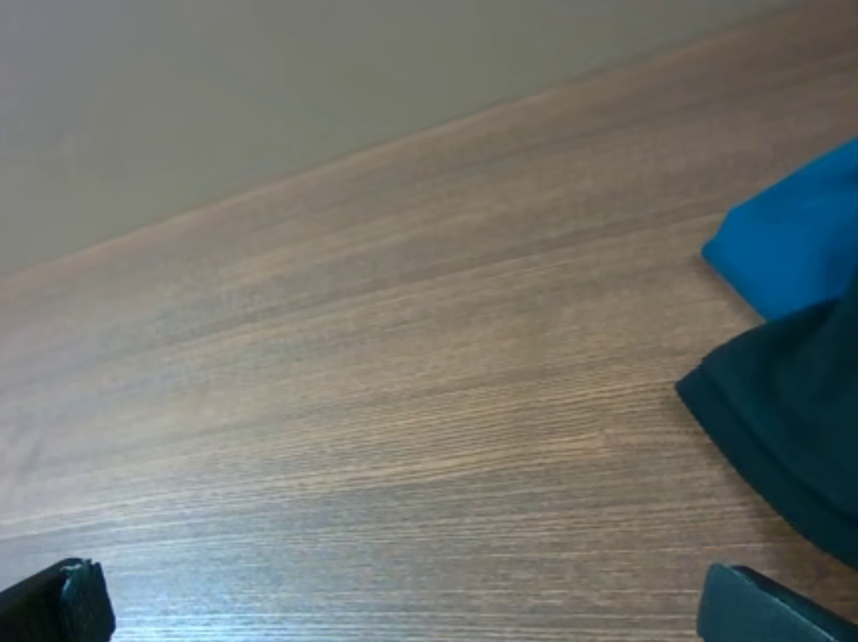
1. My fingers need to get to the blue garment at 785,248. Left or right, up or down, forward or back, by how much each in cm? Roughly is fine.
right: 16 cm, up: 0 cm and forward: 19 cm
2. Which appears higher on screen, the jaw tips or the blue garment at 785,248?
the blue garment at 785,248
